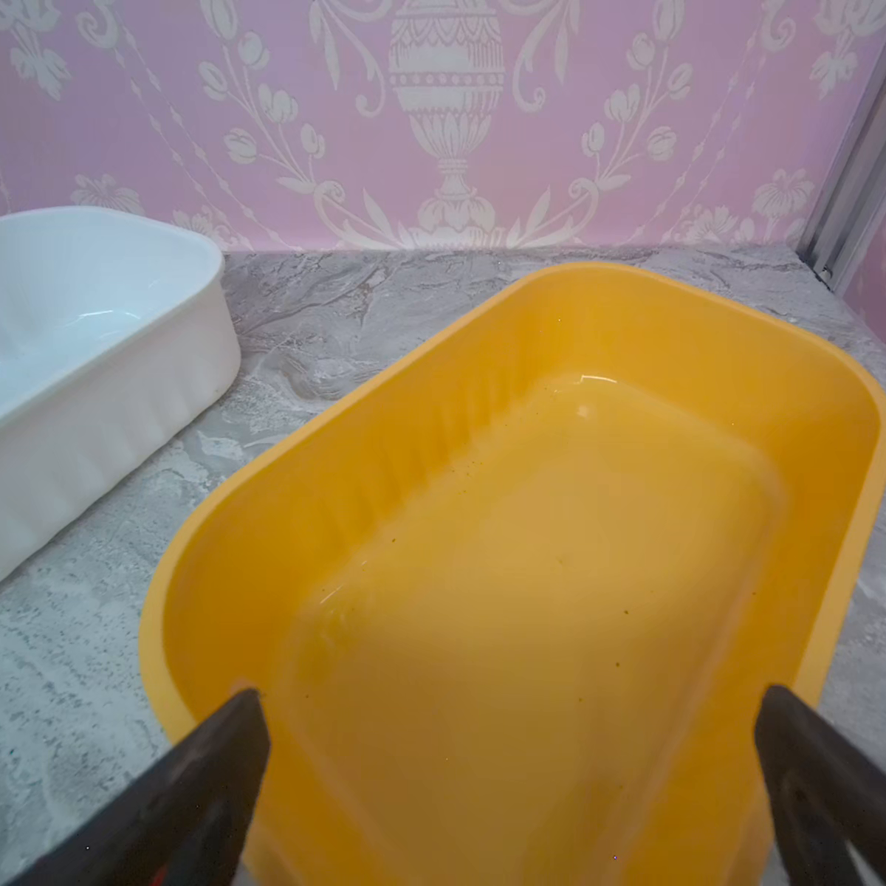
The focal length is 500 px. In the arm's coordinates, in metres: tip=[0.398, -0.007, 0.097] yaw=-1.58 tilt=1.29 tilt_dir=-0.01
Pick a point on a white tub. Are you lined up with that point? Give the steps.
White tub: at (3, 361)
Going straight down, the gripper lands at: (501, 823)
Gap right in the image ≈ -0.288 m
Gap up in the image ≈ 0.206 m
Image right, in the arm's axes = (cos(yaw), sin(yaw)) = (cos(-1.58), sin(-1.58)) = (-0.009, -1.000)
Image up, in the arm's axes = (-sin(yaw), cos(yaw)) = (1.000, -0.009)
Move = gap right * image right + gap up * image up = -0.288 * (-0.009, -1.000) + 0.206 * (1.000, -0.009) = (0.209, 0.286) m
New position = tip + move = (0.398, -0.007) + (0.209, 0.286) = (0.607, 0.279) m
Distance to move = sqrt(0.209^2 + 0.286^2) = 0.354 m
Lined up (within 0.02 m)? 0.354 >= 0.02, so no
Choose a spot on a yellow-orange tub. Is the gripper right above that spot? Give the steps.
Yellow-orange tub: at (510, 582)
Going straight down, the gripper lands at: (501, 823)
Gap right in the image ≈ 0.003 m
Gap up in the image ≈ 0.073 m
Image right, in the arm's axes = (cos(yaw), sin(yaw)) = (cos(-1.58), sin(-1.58)) = (-0.009, -1.000)
Image up, in the arm's axes = (-sin(yaw), cos(yaw)) = (1.000, -0.009)
Move = gap right * image right + gap up * image up = 0.003 * (-0.009, -1.000) + 0.073 * (1.000, -0.009) = (0.073, -0.004) m
New position = tip + move = (0.398, -0.007) + (0.073, -0.004) = (0.471, -0.011) m
Distance to move = sqrt(0.073^2 + (-0.004)^2) = 0.073 m
Lined up (within 0.02 m)? 0.073 >= 0.02, so no
